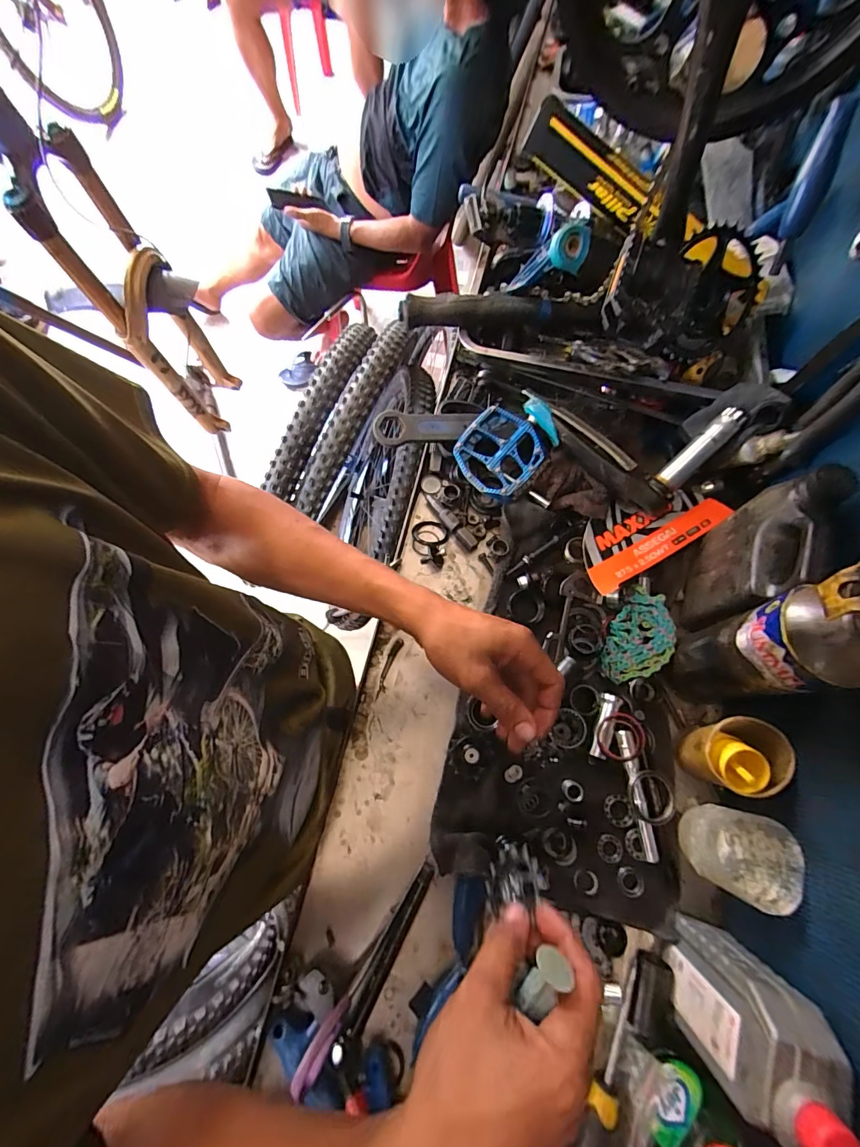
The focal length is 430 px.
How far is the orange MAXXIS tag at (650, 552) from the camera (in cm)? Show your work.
Endpoints: (592, 586), (726, 505)
True span ≈ 19.8 cm
Span in pixels = √((726 − 592)² + (586 − 505)²) = 157 px
Depth = focal length × true span / span in pixels = 430 × 19.8 / 157 = 54.2 cm
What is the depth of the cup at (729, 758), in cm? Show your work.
Endpoints: (684, 736), (792, 780)
True span ≈ 11.7 cm
Span in pixels = √((792 − 684)² + (780 − 736)²) = 117 px
Depth = focal length × true span / span in pixels = 430 × 11.7 / 117 = 43.0 cm
